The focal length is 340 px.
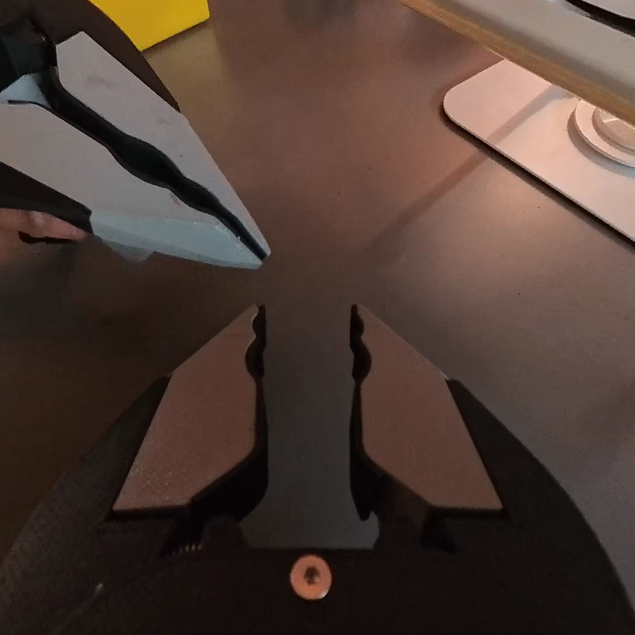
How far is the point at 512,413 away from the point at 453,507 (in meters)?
0.12

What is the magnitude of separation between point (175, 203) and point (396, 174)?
0.526ft

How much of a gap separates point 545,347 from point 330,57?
288mm

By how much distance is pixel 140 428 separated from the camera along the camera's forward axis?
7.6 cm

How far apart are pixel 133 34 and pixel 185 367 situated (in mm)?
347

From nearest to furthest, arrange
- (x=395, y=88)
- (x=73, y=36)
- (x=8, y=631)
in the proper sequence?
1. (x=8, y=631)
2. (x=73, y=36)
3. (x=395, y=88)

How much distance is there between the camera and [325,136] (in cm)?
26.0

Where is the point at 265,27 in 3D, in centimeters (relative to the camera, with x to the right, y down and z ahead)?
(-4.9, -26.5, 33.5)

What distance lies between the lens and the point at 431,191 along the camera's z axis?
0.757 feet

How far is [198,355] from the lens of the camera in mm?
101

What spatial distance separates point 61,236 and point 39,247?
2.81 inches

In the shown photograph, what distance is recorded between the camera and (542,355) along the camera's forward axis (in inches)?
6.89

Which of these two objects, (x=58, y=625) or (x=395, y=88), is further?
(x=395, y=88)

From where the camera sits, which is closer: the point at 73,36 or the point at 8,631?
the point at 8,631

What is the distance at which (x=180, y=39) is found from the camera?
0.33m

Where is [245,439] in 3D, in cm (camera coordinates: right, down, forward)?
(-1.6, 2.7, 7.4)

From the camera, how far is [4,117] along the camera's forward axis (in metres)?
0.11

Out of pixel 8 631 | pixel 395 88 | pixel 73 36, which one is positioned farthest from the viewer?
pixel 395 88

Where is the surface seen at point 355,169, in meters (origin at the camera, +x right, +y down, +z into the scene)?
(0.026, -0.099, 0.242)

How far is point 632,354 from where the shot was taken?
17.4 centimetres

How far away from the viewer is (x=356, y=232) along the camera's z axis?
0.709ft

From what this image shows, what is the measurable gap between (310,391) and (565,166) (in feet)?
0.72
